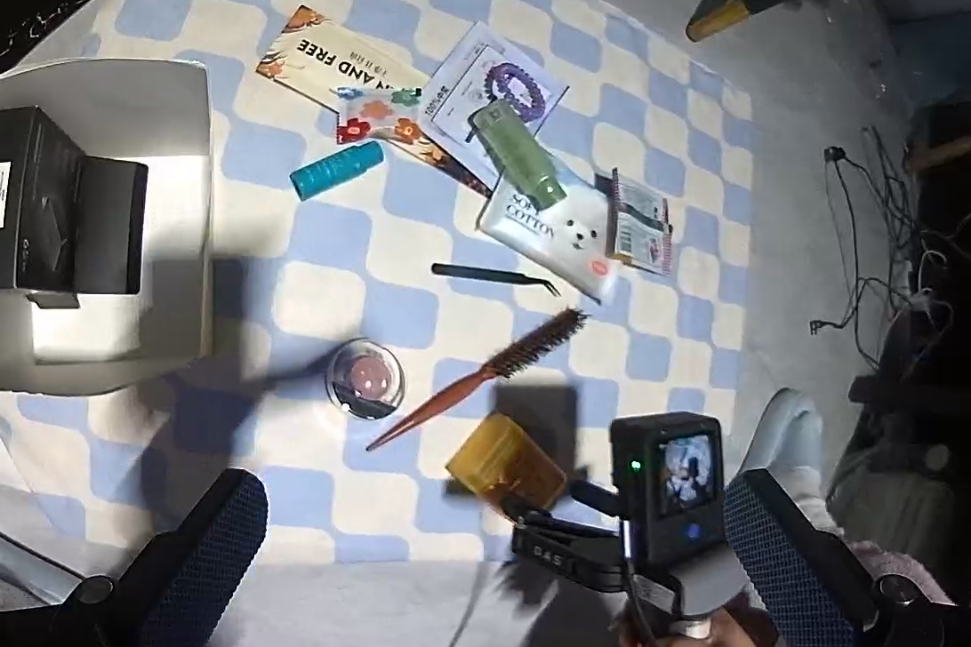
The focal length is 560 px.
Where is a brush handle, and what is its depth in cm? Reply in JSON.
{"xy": [451, 395], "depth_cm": 42.2}
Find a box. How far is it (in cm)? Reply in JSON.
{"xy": [124, 110], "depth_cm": 23.5}
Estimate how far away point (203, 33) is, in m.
0.331
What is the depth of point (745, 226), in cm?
59.0
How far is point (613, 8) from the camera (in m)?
0.515
